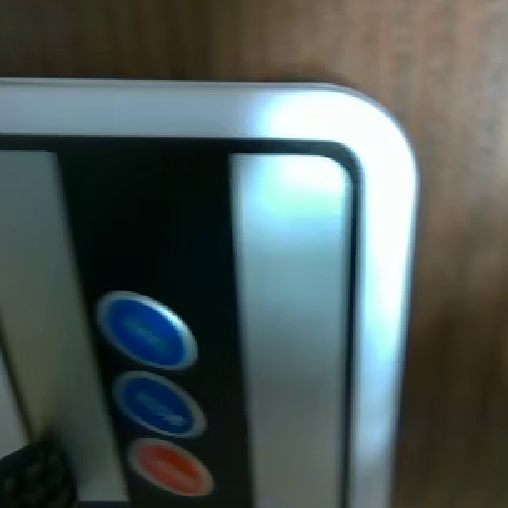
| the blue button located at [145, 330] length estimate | 1.6 centimetres |
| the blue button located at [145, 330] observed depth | 8.1 centimetres |
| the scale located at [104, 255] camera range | 7.6 centimetres |
